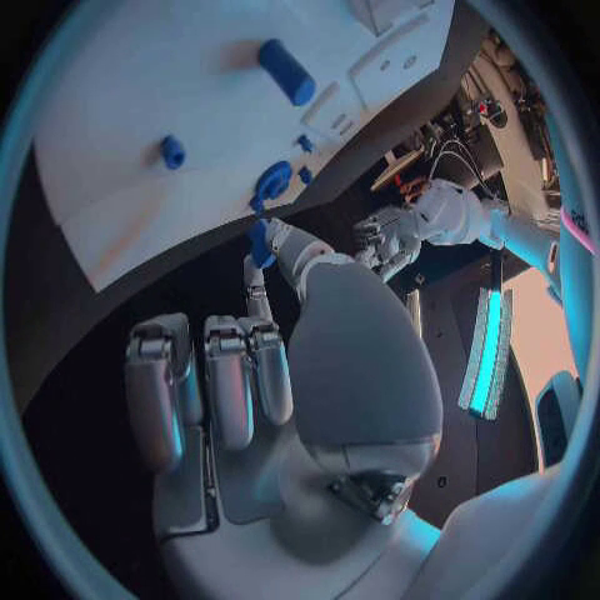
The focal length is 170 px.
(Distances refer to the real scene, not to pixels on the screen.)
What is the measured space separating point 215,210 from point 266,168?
8.0cm

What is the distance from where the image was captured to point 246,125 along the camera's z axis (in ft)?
0.353

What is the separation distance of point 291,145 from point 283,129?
0.040 meters

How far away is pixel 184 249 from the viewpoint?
0.226 metres

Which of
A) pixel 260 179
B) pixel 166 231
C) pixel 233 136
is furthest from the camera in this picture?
pixel 260 179

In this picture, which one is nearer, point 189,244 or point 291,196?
point 189,244

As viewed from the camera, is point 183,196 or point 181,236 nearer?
point 183,196

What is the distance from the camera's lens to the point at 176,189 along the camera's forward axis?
11.3cm

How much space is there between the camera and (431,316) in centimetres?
174.5

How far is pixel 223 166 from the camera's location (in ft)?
0.445

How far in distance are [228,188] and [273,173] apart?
0.200ft

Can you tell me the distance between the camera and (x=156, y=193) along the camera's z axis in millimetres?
97

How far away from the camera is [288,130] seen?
0.149 metres

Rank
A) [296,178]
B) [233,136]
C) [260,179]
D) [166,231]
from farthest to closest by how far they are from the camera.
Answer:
1. [296,178]
2. [260,179]
3. [166,231]
4. [233,136]

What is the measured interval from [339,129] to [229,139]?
0.167m

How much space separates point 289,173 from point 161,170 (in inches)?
6.78

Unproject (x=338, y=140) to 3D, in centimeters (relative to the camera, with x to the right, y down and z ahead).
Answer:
(6.8, -20.1, 21.6)

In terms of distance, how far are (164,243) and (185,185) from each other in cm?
7.7

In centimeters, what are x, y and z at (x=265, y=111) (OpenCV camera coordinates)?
(-2.4, -12.4, 10.5)

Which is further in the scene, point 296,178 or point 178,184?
point 296,178

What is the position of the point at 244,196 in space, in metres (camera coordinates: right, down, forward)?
(-0.072, -0.117, 0.217)

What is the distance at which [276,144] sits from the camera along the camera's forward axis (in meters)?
0.160

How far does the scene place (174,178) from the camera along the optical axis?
3.93 inches
